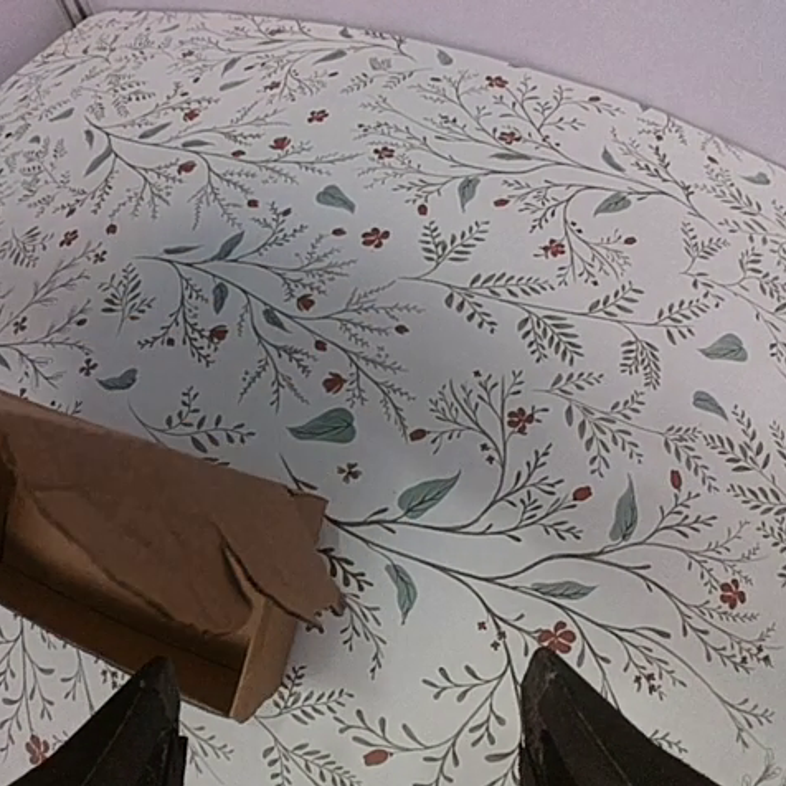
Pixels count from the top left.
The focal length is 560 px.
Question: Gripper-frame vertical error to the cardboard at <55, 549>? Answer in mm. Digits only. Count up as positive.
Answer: -97

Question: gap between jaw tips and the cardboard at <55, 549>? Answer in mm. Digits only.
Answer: 228

